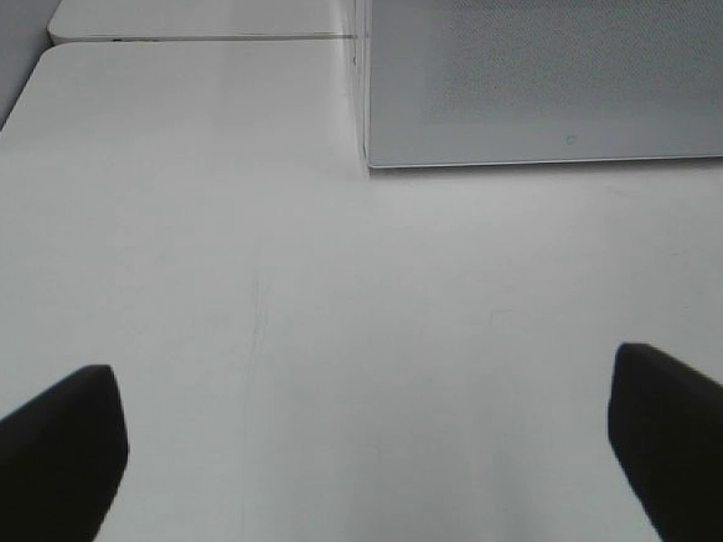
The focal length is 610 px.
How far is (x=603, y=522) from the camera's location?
34.3cm

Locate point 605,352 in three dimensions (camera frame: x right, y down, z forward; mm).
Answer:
(163, 54, 411)

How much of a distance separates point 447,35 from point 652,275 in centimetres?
23.1

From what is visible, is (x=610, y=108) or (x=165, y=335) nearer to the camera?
(x=165, y=335)

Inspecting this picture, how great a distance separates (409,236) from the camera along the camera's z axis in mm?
484

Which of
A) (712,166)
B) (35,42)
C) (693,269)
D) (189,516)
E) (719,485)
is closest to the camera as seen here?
(719,485)

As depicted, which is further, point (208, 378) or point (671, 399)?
point (208, 378)

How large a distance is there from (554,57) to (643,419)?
39.5cm

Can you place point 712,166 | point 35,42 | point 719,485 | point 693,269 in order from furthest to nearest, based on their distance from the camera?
point 35,42 → point 712,166 → point 693,269 → point 719,485

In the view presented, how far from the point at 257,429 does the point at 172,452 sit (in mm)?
50

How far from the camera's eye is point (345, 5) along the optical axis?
28.74 inches

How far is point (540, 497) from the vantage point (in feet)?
1.154

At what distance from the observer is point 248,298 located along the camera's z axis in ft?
1.470

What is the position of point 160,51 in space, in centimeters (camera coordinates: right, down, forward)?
(-22.0, -24.1, 67.1)

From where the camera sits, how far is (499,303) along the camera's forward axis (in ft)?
1.443

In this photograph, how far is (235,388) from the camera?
400 millimetres

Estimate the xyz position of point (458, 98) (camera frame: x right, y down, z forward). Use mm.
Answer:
(74, -132, 465)

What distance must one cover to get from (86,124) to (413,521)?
472 mm

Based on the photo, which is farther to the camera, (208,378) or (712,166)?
(712,166)

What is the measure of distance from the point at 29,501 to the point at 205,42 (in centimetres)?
66.7

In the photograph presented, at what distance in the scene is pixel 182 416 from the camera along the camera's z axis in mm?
389

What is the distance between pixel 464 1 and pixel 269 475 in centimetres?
32.9

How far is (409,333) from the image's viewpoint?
0.425 metres
